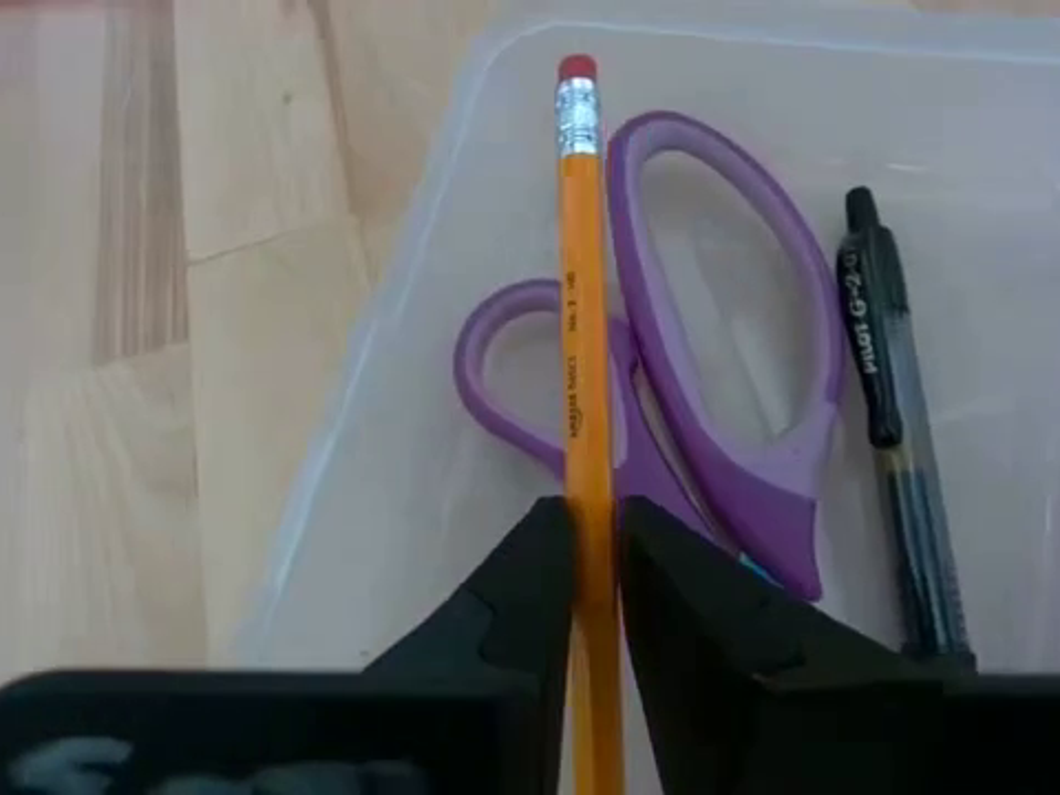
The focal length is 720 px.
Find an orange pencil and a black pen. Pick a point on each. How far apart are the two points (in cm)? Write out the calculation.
Orange pencil: pixel (579, 332), depth ≈ 11.2 cm
Black pen: pixel (897, 431), depth ≈ 12.8 cm
Offset in the image plane ≈ 6.1 cm
Depth offset = 12.8 − 11.2 = 1.6 cm
Total distance = √(offset in the image plane² + depth offset²) = √(6.1² + 1.6²) = 6.3 cm
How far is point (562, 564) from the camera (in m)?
0.081
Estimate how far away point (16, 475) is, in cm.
17.3
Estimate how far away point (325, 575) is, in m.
0.151
